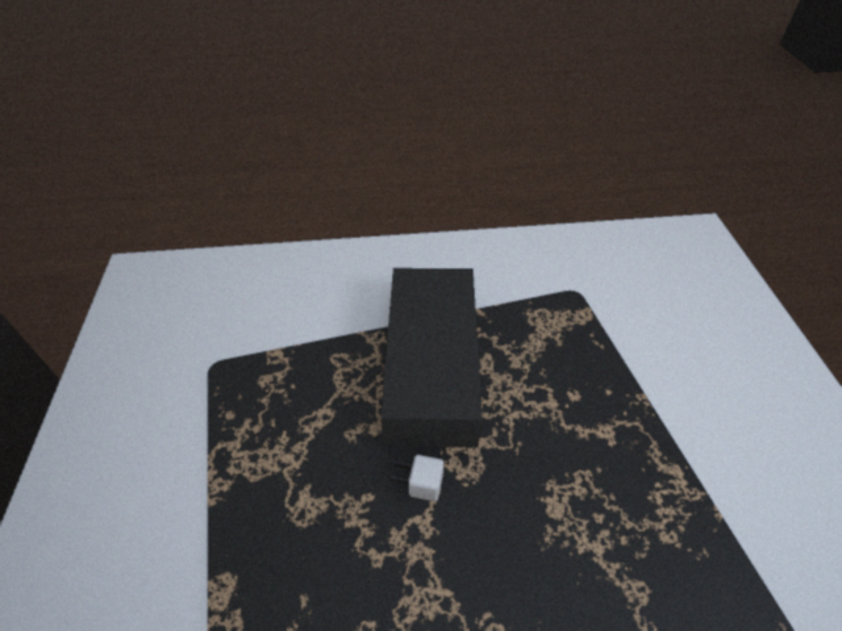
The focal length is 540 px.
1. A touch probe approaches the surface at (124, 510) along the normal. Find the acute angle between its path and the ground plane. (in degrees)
90
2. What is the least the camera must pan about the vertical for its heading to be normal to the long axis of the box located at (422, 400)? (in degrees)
89
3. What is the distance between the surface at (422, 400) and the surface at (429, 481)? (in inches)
2.5
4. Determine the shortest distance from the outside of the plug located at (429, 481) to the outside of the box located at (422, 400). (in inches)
0.7
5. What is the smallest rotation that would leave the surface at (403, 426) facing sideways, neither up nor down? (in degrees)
0
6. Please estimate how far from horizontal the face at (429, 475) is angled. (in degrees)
0
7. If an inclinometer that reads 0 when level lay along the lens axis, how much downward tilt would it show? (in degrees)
49
